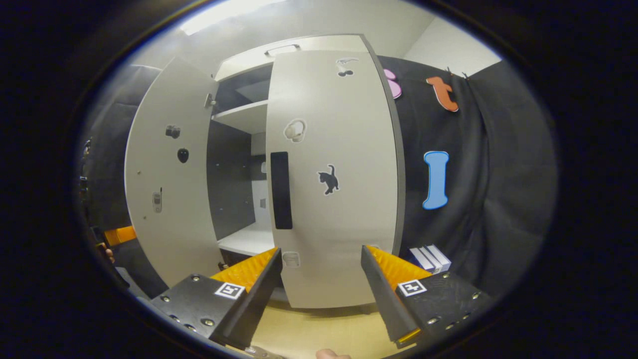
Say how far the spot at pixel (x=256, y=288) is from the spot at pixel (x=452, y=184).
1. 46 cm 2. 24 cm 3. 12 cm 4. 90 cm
4
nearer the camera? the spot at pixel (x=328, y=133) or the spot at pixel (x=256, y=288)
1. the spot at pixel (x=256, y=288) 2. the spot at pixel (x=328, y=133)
1
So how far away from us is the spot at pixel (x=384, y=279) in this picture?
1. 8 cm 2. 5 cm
1
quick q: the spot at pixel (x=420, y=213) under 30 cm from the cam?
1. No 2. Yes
1
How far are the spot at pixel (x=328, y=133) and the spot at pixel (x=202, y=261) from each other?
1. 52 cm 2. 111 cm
1
